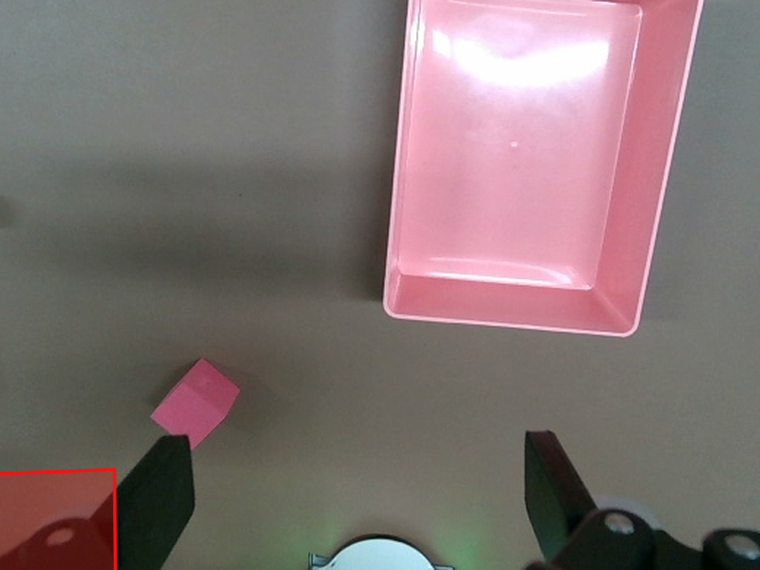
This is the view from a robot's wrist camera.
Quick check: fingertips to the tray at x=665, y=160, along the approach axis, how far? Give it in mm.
343 millimeters
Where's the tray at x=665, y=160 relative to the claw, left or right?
Right
